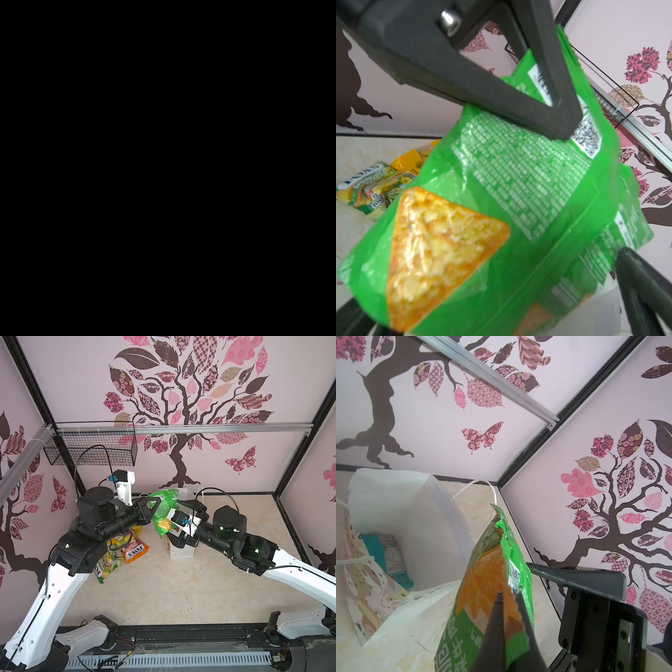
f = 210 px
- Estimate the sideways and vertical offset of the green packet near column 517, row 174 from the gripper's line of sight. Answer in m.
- right: 0.001 metres, up: 0.040 metres
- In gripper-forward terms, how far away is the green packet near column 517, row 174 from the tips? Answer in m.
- about 0.006 metres
